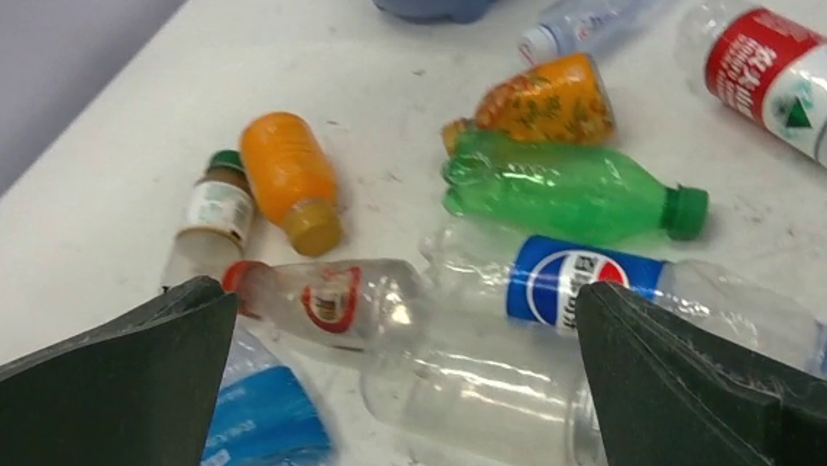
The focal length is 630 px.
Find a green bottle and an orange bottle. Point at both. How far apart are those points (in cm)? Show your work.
Green bottle: at (571, 191), depth ≈ 37.8 cm
Orange bottle: at (289, 168), depth ≈ 47.5 cm
Gap across the image ≈ 18.9 cm
Depth gap = 47.5 − 37.8 = 9.7 cm
Distance = √(gap across the image² + depth gap²) = √(18.9² + 9.7²) = 21.2 cm
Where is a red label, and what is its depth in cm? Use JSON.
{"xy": [765, 41], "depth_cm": 37.6}
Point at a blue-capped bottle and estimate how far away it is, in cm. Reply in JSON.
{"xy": [516, 274], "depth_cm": 34.5}
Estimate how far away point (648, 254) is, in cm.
38.7
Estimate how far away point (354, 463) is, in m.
0.372
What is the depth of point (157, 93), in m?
0.738
